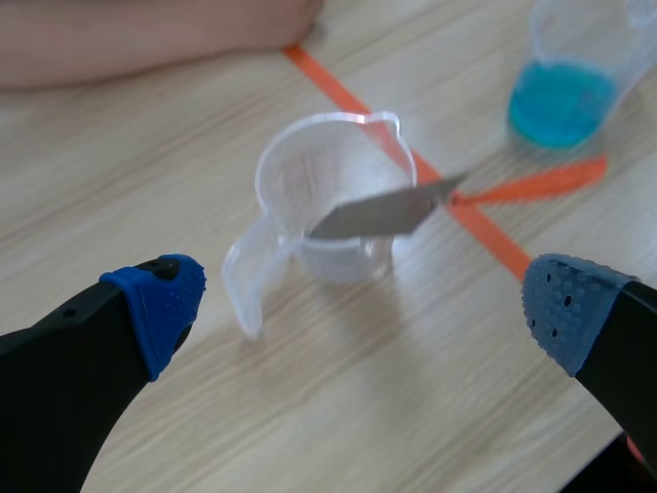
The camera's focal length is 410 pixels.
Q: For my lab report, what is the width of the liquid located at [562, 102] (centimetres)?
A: 7.1
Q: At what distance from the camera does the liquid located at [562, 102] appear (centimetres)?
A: 29.3
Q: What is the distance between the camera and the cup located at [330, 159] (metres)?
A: 0.273
